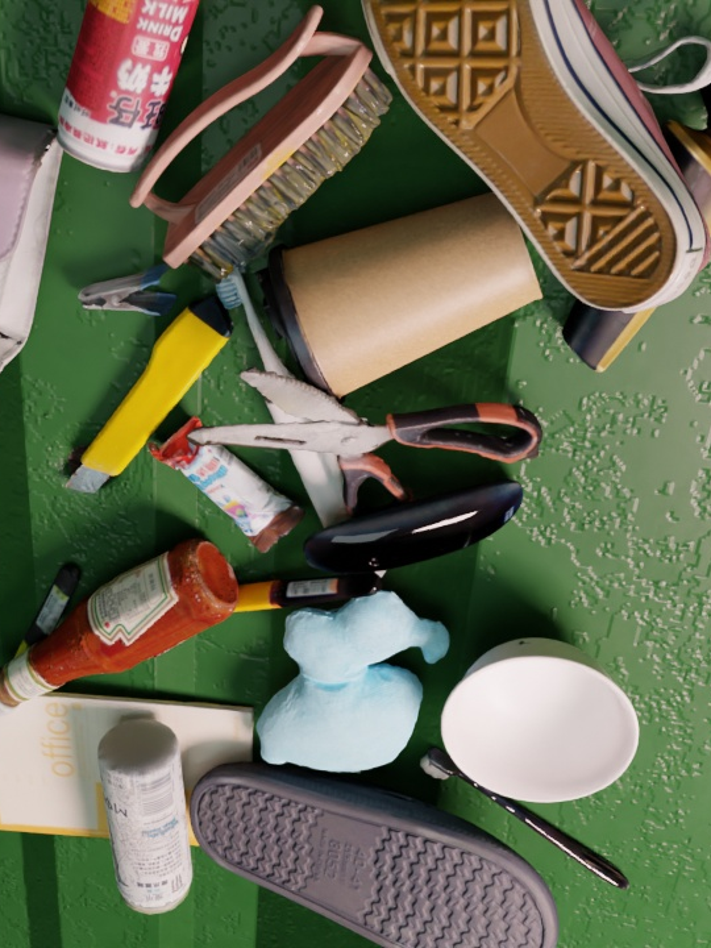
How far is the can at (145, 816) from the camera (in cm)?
87.9
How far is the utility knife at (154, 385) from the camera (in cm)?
74.5
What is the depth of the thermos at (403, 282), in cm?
64.3
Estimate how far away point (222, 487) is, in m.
0.74
